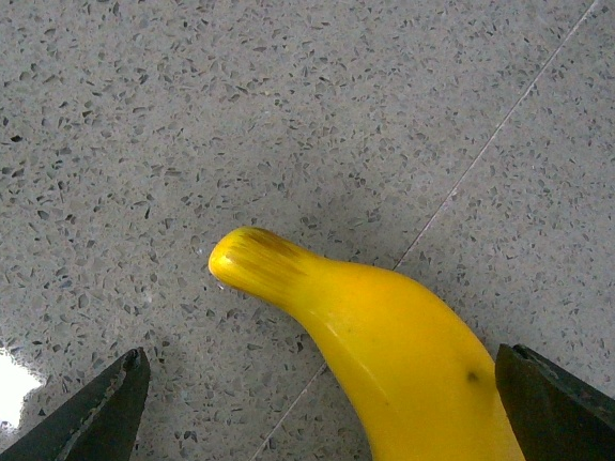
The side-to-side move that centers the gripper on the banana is 1.0 inches right.
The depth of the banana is 4.0 inches.
